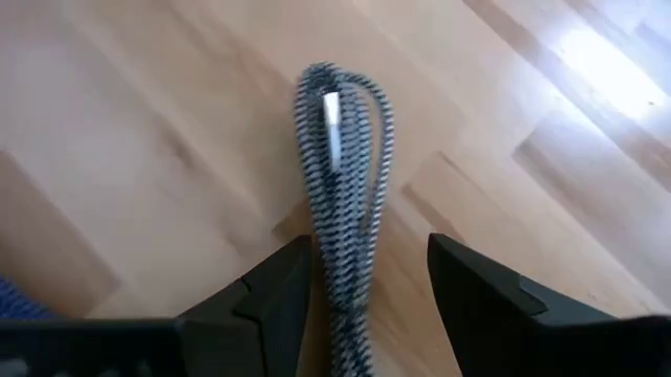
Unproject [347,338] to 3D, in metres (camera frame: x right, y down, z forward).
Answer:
(0.002, 0.045, 0.101)

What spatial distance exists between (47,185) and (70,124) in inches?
0.82

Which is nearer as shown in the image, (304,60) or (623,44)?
(304,60)

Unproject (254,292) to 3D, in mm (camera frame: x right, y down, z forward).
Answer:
(-17, 20, 66)

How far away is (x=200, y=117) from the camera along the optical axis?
0.12m

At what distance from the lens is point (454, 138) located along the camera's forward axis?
0.423ft

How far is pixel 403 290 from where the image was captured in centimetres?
11.2

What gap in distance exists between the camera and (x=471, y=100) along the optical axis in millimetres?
134

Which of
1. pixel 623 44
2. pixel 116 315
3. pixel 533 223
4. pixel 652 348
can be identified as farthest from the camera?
pixel 623 44

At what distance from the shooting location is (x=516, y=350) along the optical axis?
0.202ft

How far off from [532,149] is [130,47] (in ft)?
0.50

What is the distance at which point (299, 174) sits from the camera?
0.12 metres

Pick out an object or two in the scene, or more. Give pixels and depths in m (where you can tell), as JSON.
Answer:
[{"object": "grey cable", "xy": [341, 179]}, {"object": "counter", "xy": [157, 125], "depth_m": 0.113}]

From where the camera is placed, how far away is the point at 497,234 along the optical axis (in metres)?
0.12

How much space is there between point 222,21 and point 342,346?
4.74 inches

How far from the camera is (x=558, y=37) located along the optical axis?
149 mm

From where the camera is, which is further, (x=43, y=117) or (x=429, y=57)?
(x=429, y=57)
